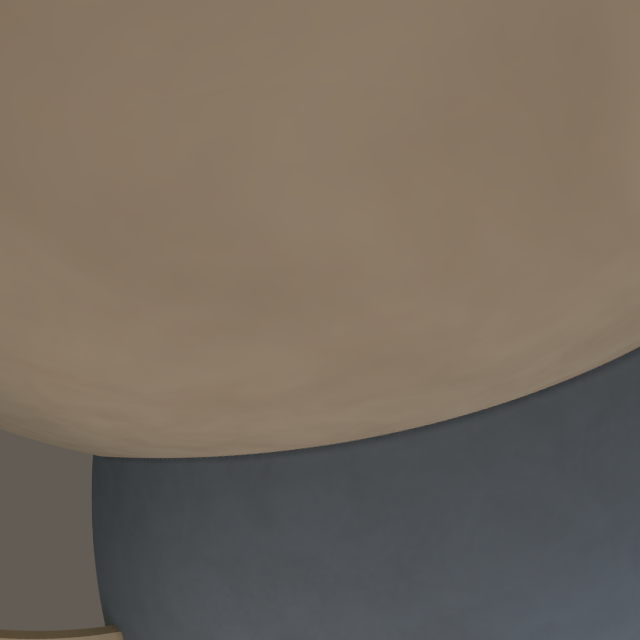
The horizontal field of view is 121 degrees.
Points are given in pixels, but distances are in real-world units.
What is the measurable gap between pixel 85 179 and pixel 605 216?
475 mm

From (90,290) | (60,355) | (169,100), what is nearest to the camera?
(169,100)

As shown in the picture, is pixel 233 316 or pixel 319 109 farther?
pixel 233 316

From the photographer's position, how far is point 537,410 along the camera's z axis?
1.041 m

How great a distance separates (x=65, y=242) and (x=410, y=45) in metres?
0.288

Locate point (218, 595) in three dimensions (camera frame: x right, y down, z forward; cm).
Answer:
(-63.0, 171.0, 125.6)

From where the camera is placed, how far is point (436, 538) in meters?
1.006

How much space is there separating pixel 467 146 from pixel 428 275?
145mm

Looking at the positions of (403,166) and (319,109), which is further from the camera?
(403,166)

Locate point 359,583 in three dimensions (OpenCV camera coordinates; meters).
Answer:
(0.185, 1.235, 1.037)

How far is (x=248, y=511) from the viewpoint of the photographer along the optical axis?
1450 mm

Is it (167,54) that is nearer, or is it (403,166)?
(167,54)

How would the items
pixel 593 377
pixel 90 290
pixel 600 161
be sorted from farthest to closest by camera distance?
pixel 593 377 > pixel 90 290 > pixel 600 161

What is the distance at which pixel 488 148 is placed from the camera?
16.4 cm

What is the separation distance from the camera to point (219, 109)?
134 millimetres

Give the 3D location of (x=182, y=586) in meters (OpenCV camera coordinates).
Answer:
(-0.952, 1.846, 1.369)

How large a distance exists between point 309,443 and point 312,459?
0.607ft

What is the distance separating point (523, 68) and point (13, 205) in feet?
1.226

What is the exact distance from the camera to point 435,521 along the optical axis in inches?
41.18

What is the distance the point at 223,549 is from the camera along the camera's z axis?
1.397 meters

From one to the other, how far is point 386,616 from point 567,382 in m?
1.353

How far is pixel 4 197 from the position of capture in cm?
13.1

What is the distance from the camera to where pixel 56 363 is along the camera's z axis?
38.8 centimetres
